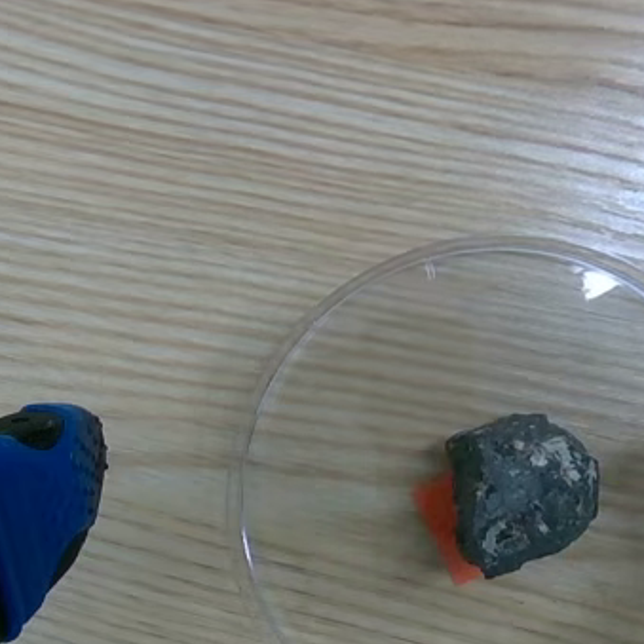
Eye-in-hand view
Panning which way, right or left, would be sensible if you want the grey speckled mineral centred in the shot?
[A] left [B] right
B
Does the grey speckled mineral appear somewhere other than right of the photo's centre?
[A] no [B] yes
A
